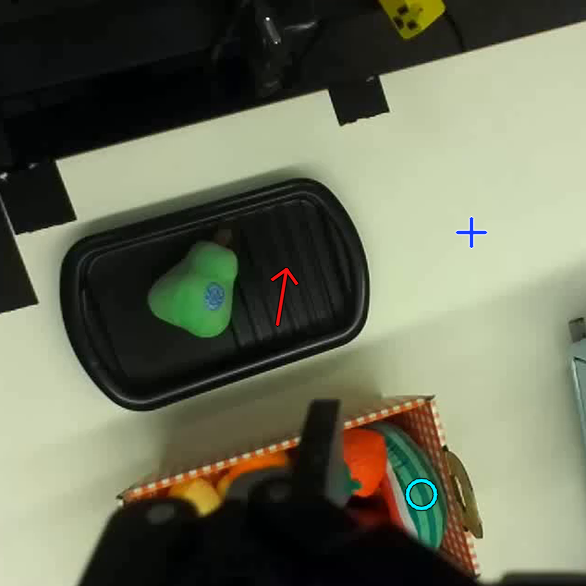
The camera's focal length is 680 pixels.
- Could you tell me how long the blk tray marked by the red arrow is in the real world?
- 10.3 in
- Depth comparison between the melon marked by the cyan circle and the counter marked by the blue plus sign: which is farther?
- the counter
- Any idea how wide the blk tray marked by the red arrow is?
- 6.2 in
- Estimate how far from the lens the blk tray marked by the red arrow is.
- 24.3 in
